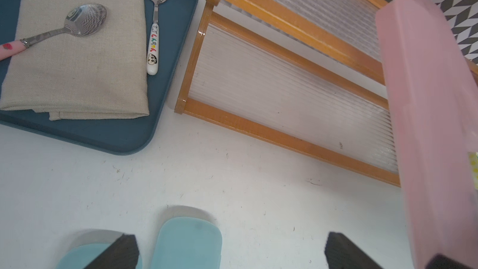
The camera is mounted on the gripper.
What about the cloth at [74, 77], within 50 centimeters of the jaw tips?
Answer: Yes
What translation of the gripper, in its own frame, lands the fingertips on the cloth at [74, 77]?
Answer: Left by 18.3 centimeters, up by 2.6 centimeters, forward by 18.4 centimeters
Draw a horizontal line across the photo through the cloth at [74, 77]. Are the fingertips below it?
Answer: Yes
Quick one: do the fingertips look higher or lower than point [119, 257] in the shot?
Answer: Higher
